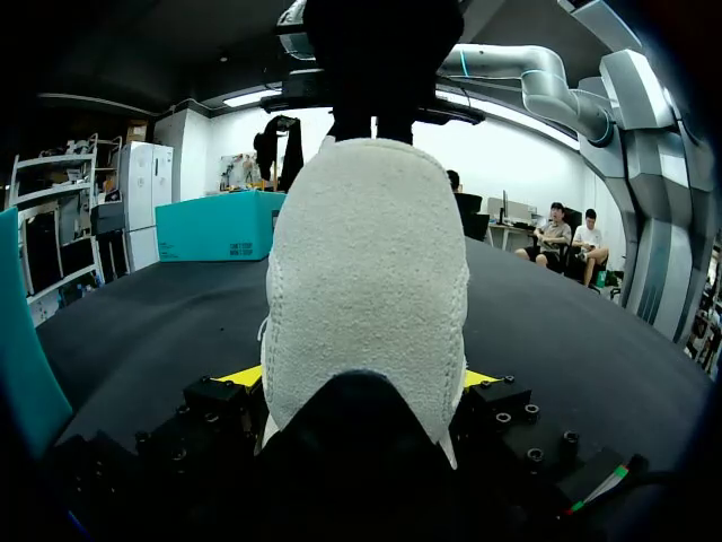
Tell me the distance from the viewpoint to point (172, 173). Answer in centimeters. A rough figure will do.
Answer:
about 234 centimeters
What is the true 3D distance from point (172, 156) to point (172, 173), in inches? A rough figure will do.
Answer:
about 10 inches
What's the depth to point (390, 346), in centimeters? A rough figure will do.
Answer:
about 6 centimeters
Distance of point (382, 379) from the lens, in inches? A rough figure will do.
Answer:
about 2 inches
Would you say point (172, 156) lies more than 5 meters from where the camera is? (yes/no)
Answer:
no
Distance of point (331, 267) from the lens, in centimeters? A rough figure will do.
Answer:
about 6 centimeters
